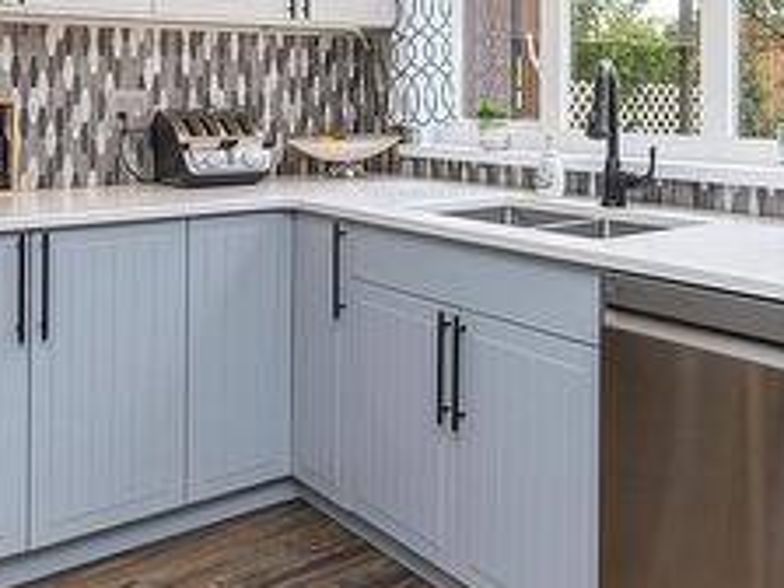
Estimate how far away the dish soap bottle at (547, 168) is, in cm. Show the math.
Edge pixels: (549, 132), (549, 196)
Real span ≈ 18.8 cm
Apparent span = 196 − 132 = 64 px
Focal length ≈ 1020 px
Depth = focal length × real span ÷ apparent span = 1020 × 18.8 ÷ 64 = 299.6 cm
